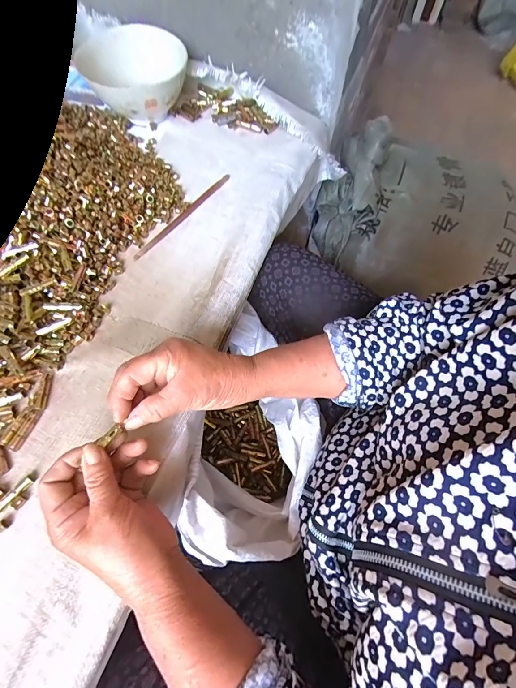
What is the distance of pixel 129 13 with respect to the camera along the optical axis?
48.4cm

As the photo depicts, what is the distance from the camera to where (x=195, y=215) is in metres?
0.445

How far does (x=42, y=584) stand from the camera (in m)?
0.279

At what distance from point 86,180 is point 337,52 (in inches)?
14.91

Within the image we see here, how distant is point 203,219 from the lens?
44.2 centimetres

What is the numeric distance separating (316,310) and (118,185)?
30.1 cm

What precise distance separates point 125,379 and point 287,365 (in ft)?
0.460

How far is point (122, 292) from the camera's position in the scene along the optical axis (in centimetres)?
40.1

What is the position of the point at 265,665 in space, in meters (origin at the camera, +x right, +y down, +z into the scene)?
(0.005, 0.229, 0.233)

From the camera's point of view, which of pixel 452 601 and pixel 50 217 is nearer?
pixel 452 601

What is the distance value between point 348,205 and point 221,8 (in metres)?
0.389

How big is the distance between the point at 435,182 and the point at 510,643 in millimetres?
835

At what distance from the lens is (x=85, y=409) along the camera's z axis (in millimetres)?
343

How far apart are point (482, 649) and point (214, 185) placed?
51.0cm

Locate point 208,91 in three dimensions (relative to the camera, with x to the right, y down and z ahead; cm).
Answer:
(-8.3, -42.0, 54.5)

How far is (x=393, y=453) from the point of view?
27.1 centimetres

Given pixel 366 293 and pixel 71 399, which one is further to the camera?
pixel 366 293

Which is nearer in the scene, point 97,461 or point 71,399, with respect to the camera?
point 97,461

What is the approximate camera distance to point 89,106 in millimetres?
519

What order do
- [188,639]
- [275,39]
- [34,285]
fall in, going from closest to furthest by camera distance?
[188,639]
[34,285]
[275,39]

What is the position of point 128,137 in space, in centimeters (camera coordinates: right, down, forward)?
(-19.7, -31.4, 49.9)

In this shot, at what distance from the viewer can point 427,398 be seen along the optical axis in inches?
10.44

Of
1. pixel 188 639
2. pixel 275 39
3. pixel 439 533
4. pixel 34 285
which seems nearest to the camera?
pixel 439 533
